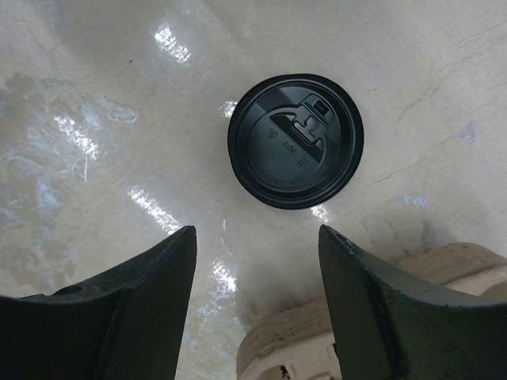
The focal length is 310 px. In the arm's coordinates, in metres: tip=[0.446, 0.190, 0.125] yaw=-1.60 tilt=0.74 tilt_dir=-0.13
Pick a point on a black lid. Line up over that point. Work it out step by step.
Black lid: pixel (296, 136)
Spot straight below the gripper: (246, 198)
Error right in the picture ≈ 0.035 m
Error up in the picture ≈ 0.048 m
Picture right, in the arm's axes = (cos(yaw), sin(yaw)) = (cos(-1.60), sin(-1.60)) = (-0.029, -1.000)
Picture up, in the arm's axes = (-sin(yaw), cos(yaw)) = (1.000, -0.029)
Move = error right · picture right + error up · picture up = 0.035 · (-0.029, -1.000) + 0.048 · (1.000, -0.029) = (0.047, -0.036) m
Target = tip + move = (0.446, 0.190) + (0.047, -0.036) = (0.493, 0.154) m
Distance to move = √(0.047² + (-0.036)²) = 0.059 m
Lined up before moving (within 0.02 m)? 0.059 ≥ 0.02, so no
